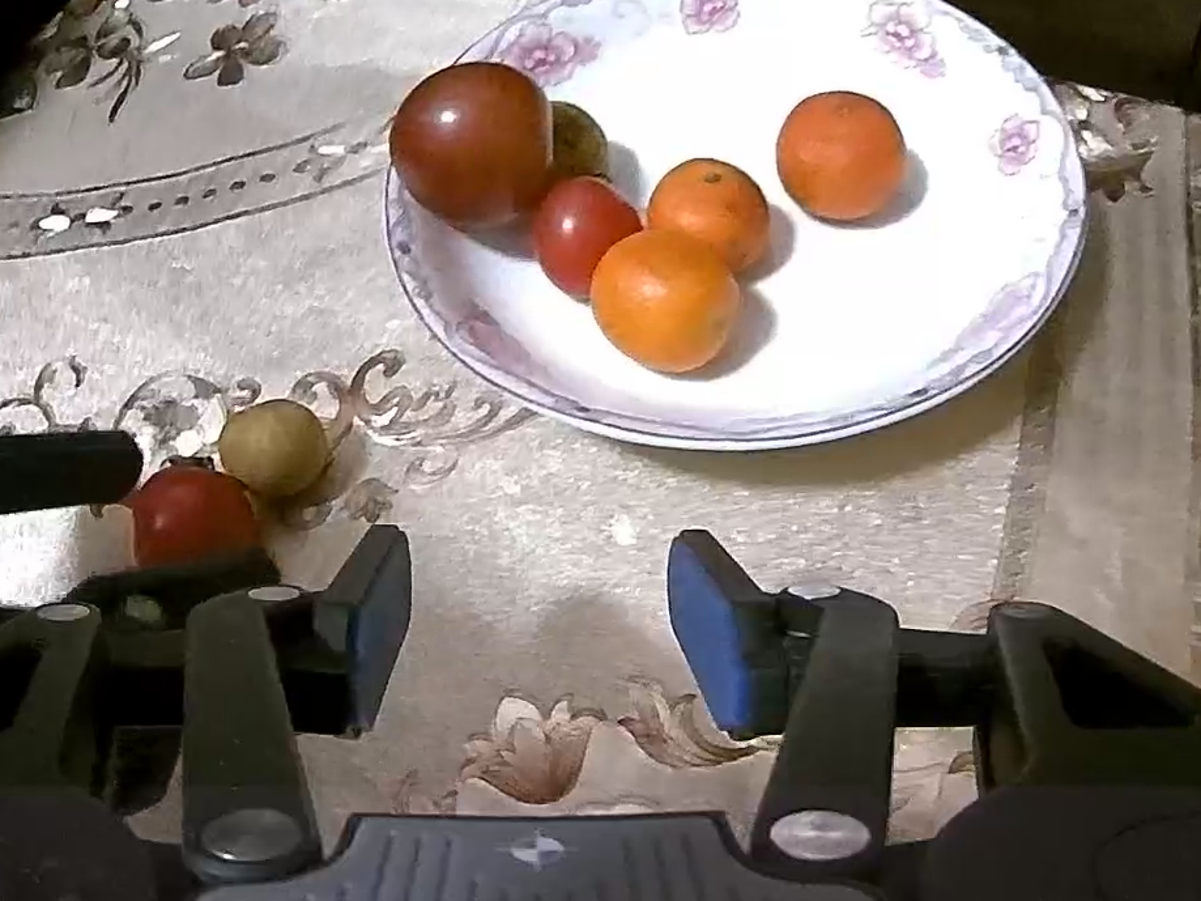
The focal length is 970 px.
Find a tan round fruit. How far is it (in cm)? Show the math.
Location: (273, 449)
Edge pixels: (241, 411), (313, 491)
Apparent size = √((313 − 241)² + (491 − 411)²) = 108 px
Actual size ≈ 2.5 cm
Distance from the camera = focal length × actual size ÷ apparent size = 970 × 2.5 ÷ 108 = 22.5 cm
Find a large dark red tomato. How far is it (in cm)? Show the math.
Location: (473, 164)
Edge pixels: (407, 95), (547, 192)
Apparent size = √((547 − 407)² + (192 − 95)²) = 170 px
Actual size ≈ 4.3 cm
Distance from the camera = focal length × actual size ÷ apparent size = 970 × 4.3 ÷ 170 = 24.5 cm
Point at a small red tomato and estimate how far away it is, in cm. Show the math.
Location: (584, 236)
Edge pixels: (545, 275), (612, 187)
Apparent size = √((612 − 545)² + (275 − 187)²) = 111 px
Actual size ≈ 2.7 cm
Distance from the camera = focal length × actual size ÷ apparent size = 970 × 2.7 ÷ 111 = 23.6 cm
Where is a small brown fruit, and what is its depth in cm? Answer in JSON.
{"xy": [578, 141], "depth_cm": 25.6}
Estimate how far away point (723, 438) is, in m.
0.18
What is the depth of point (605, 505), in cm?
21.8
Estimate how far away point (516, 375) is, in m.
0.21
